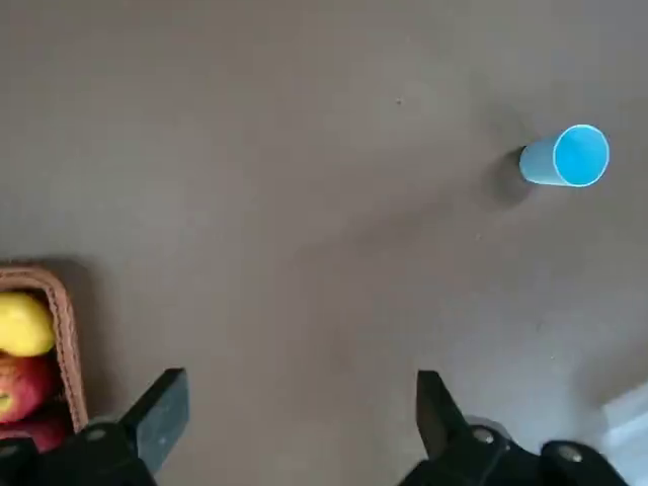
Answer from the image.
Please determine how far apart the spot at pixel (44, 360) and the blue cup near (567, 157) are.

They're about 69.8 cm apart.

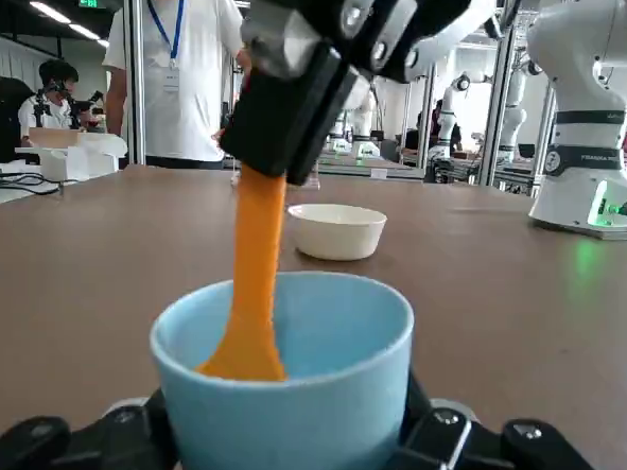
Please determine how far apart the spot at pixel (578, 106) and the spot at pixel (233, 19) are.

They're about 123.5 cm apart.

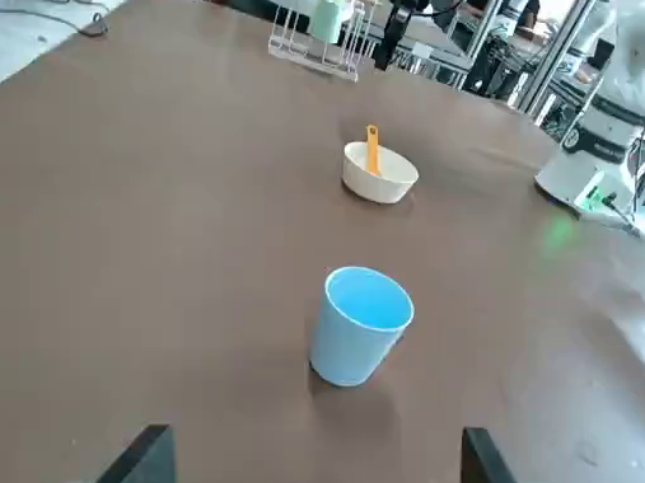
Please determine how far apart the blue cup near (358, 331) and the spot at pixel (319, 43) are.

They're about 125.3 cm apart.

